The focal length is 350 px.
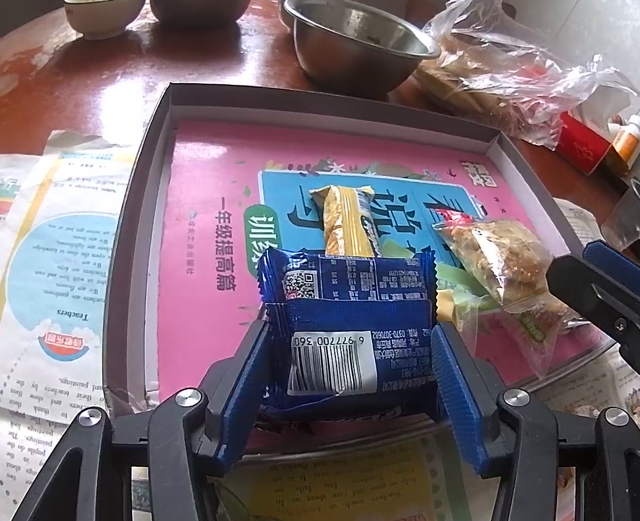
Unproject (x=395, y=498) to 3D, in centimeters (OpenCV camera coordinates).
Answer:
(3.2, 11.2, 13.6)

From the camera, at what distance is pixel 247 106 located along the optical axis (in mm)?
237

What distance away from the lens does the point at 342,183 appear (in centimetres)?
23.5

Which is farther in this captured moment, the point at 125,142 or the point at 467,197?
the point at 467,197

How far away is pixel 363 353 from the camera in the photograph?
113 millimetres

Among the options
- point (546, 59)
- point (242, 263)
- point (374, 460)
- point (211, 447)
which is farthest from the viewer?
point (546, 59)

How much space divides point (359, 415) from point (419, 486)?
0.232 ft

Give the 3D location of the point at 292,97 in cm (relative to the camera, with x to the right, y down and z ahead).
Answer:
(-2.3, -11.9, 24.1)

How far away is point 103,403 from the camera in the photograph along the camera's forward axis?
0.130 m

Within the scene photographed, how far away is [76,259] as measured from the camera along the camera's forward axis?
0.163 meters

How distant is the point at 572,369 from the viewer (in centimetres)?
15.3

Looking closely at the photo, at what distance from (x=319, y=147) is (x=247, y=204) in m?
0.082

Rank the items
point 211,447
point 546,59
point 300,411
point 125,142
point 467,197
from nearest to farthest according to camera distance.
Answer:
point 211,447, point 300,411, point 125,142, point 467,197, point 546,59

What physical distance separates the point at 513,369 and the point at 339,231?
5.15 inches

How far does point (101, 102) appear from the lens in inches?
9.51

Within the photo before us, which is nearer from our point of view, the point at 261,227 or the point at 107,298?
the point at 107,298

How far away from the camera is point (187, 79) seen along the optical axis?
0.948 feet

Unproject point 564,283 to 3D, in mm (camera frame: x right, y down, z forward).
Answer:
(98, 11, 119)

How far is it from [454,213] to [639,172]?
47.5 centimetres

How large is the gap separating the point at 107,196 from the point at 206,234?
0.253 feet

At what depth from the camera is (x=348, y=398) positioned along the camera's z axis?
0.108 metres

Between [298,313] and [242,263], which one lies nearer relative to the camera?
[298,313]
